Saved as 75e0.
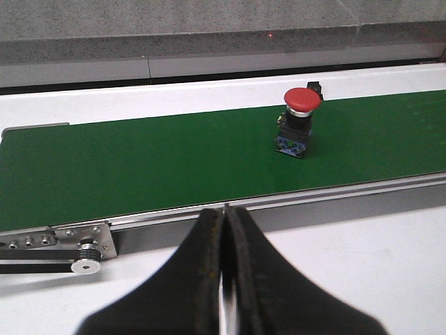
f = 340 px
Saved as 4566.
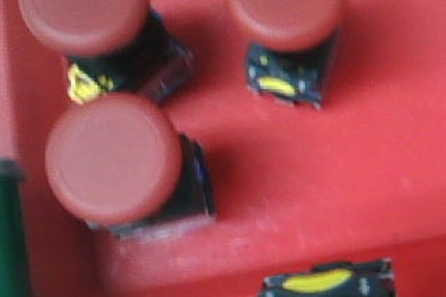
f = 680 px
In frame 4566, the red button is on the left.
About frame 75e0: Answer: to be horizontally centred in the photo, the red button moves left.
